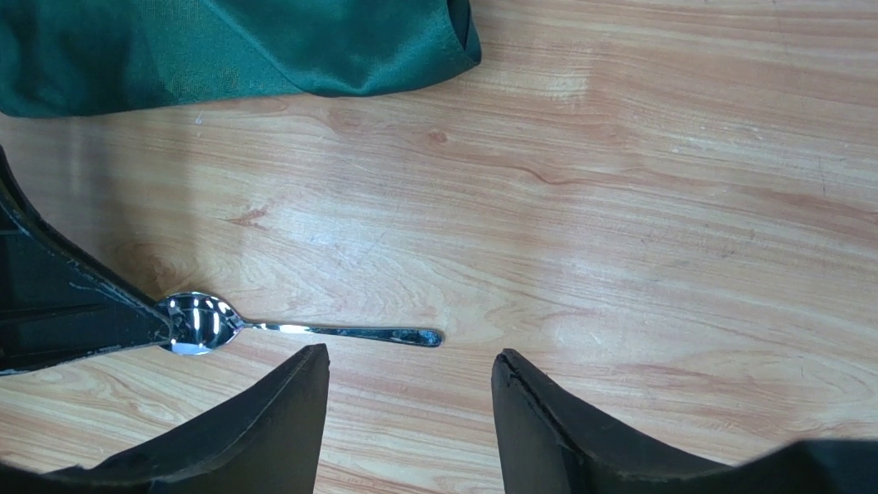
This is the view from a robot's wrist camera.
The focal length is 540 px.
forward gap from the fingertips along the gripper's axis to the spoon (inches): 4
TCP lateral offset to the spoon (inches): left 5
